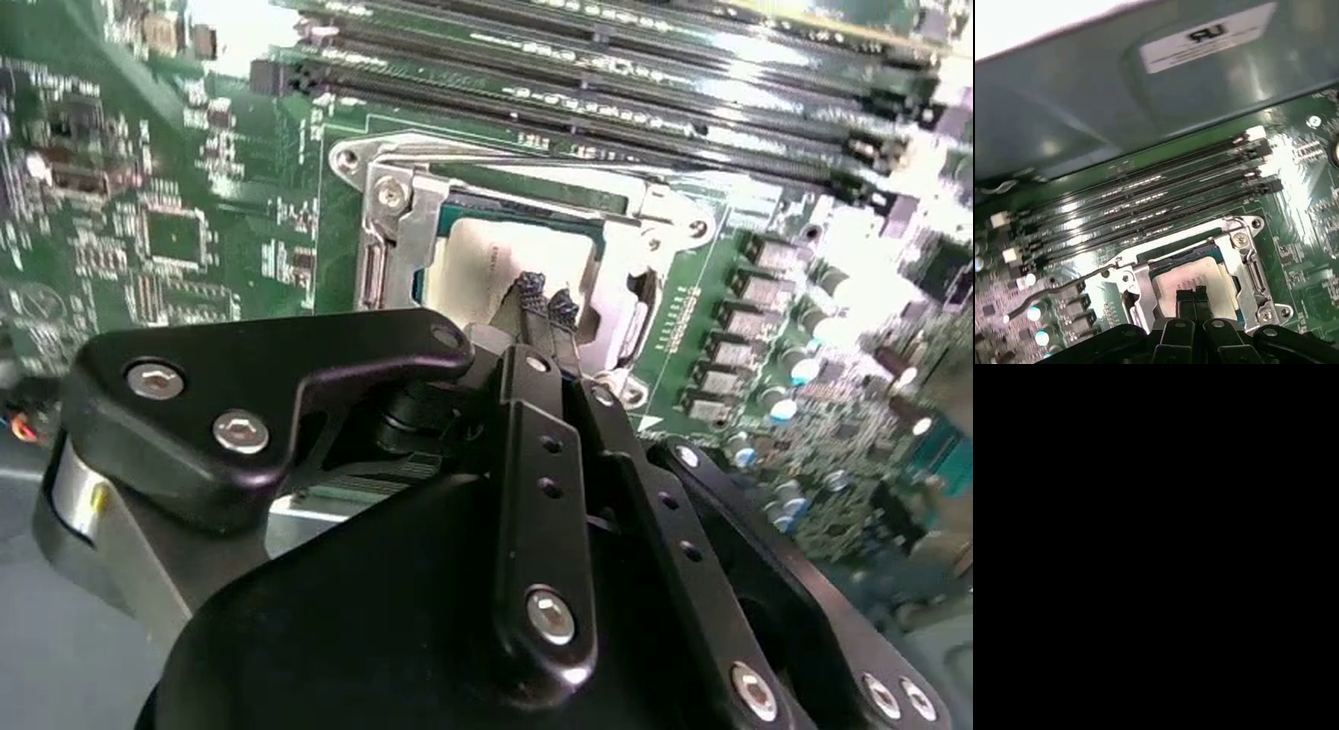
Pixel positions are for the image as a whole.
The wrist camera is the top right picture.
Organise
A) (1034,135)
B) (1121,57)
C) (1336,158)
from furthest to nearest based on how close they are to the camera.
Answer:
(1336,158), (1034,135), (1121,57)

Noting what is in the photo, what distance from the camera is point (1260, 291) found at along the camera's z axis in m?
0.169

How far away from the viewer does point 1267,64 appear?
0.330ft

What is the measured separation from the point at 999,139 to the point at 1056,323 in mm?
130

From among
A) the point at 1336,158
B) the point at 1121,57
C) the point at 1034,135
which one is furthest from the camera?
the point at 1336,158

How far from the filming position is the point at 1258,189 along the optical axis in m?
0.165

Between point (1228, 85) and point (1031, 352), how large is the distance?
18.7cm

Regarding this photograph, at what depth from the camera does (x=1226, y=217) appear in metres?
0.173

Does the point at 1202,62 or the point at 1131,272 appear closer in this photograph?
the point at 1202,62

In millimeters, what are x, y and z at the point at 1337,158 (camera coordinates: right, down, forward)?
(104, -14, 167)

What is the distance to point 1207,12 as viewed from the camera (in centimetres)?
5.8

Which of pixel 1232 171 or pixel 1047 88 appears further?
pixel 1232 171

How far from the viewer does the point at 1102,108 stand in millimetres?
95

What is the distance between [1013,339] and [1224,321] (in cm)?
13.9

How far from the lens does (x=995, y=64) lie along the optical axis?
0.056 meters

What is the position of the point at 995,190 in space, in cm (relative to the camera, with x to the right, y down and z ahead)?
(-8.3, 0.4, 16.0)

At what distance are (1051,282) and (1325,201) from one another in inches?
6.75

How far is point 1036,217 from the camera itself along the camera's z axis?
18.1 cm

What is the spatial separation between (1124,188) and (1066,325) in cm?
8.9

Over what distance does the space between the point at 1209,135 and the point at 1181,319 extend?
104mm

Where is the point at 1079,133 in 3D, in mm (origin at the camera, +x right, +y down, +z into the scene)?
(-29, -18, 116)

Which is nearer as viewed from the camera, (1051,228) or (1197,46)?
(1197,46)

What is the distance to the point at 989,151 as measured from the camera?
0.108 m
